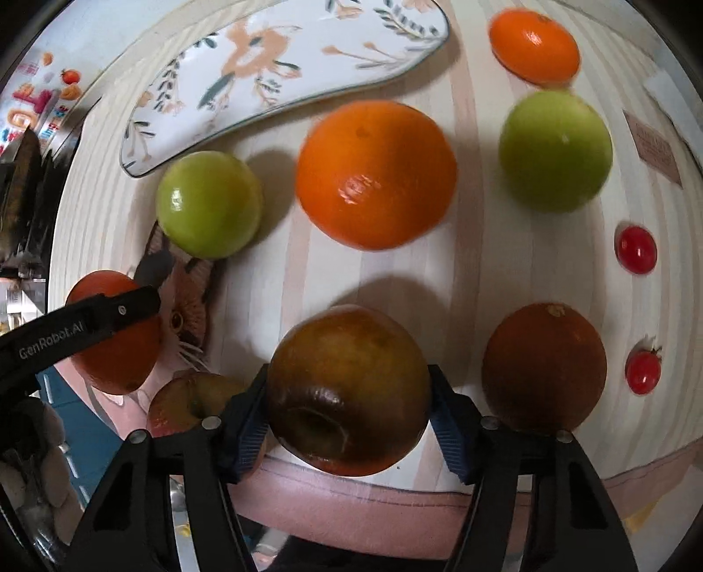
Seen from the camera, pixel 267,423 lies at a depth of 9.7cm.
For pixel 129,193 versus the brownish apple seen at 349,391, closer to the camera is the brownish apple seen at 349,391.
In this photo, of pixel 348,465 and pixel 294,224, the more distant one is pixel 294,224.
Between pixel 141,365 and pixel 498,448, the more distant from the lens is pixel 141,365.
The distance from the camera to pixel 554,277 is 10.8cm.
From pixel 348,465 to the brownish apple seen at 349,391 it is 3.0cm.
